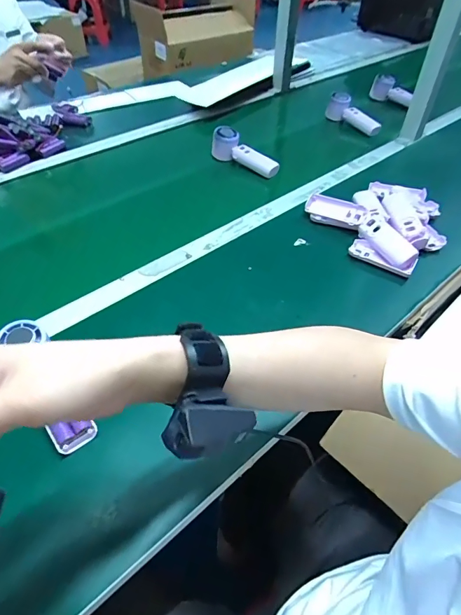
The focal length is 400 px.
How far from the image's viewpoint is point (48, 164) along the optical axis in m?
0.866

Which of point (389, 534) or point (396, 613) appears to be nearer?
point (396, 613)

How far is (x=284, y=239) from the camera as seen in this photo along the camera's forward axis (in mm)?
683

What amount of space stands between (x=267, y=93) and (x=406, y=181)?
1.562 ft

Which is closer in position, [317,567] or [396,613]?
[396,613]

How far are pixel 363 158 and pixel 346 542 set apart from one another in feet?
2.413

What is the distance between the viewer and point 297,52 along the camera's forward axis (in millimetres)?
1292

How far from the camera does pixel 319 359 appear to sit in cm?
34.3

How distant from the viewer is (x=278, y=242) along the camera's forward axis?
68.1 centimetres

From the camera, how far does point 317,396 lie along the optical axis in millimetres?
347

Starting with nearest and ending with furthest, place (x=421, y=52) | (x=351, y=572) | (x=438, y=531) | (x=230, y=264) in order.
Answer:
1. (x=438, y=531)
2. (x=351, y=572)
3. (x=230, y=264)
4. (x=421, y=52)

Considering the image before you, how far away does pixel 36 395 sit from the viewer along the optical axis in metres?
0.228

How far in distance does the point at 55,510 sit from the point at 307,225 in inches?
22.31

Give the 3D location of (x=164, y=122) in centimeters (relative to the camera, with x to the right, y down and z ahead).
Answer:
(-16.8, -46.9, 100.6)

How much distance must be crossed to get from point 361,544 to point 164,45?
153.6 centimetres

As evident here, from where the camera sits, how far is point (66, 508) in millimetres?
407

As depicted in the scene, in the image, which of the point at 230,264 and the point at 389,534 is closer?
the point at 389,534

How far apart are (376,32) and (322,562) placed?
1.698 metres

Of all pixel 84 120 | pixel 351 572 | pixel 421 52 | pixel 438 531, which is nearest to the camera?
pixel 438 531

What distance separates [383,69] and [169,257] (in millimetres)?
1226

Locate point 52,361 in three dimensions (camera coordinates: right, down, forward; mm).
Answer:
(-109, 33, 241)

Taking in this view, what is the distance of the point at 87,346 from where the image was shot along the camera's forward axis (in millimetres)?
261

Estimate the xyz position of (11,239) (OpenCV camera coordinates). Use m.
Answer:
(-0.741, -0.229, 1.339)
